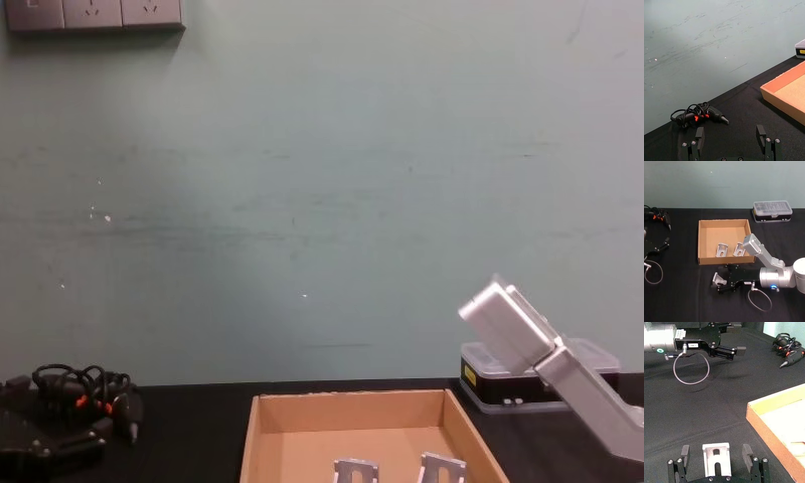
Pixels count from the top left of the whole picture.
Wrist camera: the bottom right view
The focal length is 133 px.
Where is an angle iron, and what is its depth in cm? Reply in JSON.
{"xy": [715, 459], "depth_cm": 19.4}
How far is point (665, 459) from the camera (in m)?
0.210
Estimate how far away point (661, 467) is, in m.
0.201
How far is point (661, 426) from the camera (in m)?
0.261
